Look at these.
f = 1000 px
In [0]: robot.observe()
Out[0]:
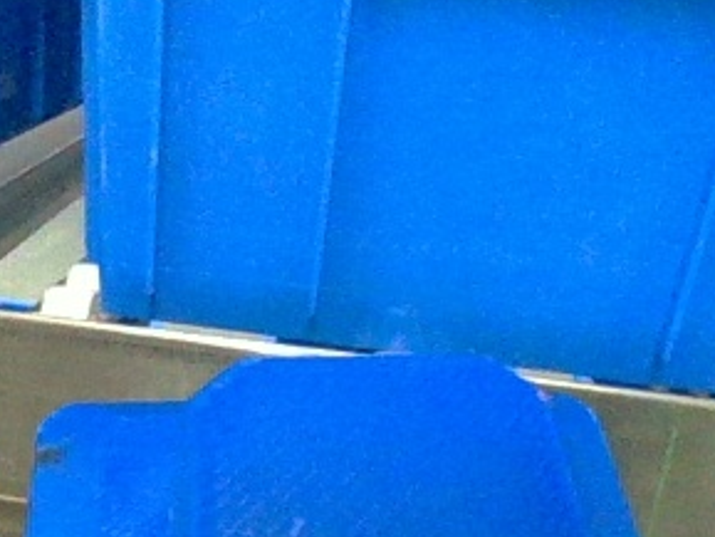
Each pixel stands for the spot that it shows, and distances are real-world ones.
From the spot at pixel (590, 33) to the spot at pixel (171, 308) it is one hundred seventy-five millimetres.
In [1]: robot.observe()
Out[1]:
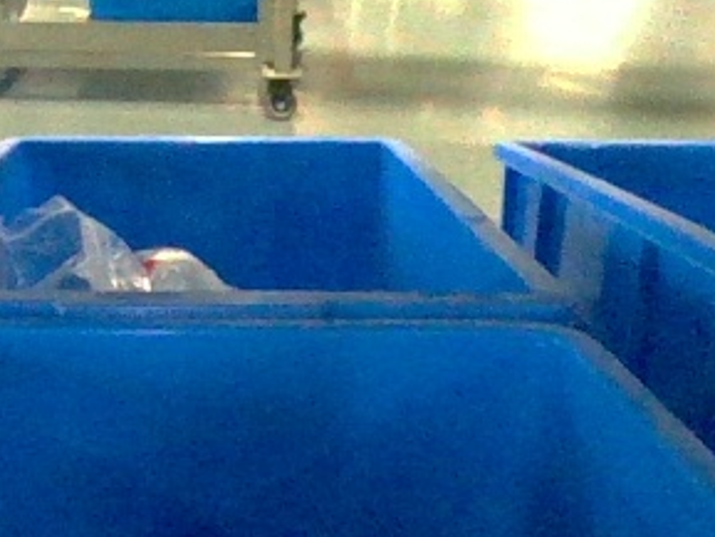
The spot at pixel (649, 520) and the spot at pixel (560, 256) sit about four hundred forty-six millimetres from each other.
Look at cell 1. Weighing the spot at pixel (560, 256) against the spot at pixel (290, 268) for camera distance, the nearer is the spot at pixel (560, 256).
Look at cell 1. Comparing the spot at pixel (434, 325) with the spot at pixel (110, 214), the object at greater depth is the spot at pixel (110, 214).
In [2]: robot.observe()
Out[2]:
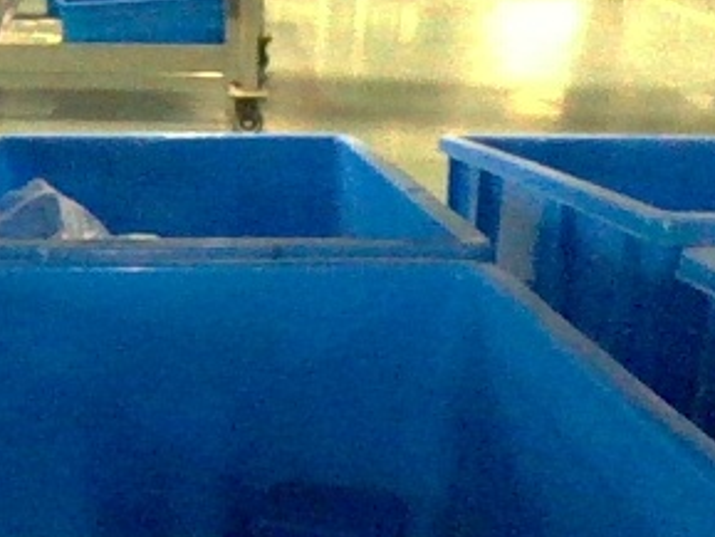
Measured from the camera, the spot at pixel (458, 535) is four hundred eighty-six millimetres away.
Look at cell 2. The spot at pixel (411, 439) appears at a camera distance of five hundred ten millimetres.
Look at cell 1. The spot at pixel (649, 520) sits three hundred thirty-four millimetres from the camera.
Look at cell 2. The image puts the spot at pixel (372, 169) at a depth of eight hundred five millimetres.
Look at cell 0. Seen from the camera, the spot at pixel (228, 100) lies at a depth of three hundred sixty-five millimetres.
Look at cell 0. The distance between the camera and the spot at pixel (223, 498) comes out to sixty-four millimetres.
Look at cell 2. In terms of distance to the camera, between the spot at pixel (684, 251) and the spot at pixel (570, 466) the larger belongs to the spot at pixel (684, 251).
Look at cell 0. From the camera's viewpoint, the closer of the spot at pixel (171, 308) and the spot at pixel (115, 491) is the spot at pixel (115, 491).
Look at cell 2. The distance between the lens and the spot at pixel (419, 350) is five hundred five millimetres.
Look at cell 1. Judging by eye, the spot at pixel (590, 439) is three hundred eighty-six millimetres from the camera.
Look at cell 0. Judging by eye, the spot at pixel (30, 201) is six hundred two millimetres from the camera.
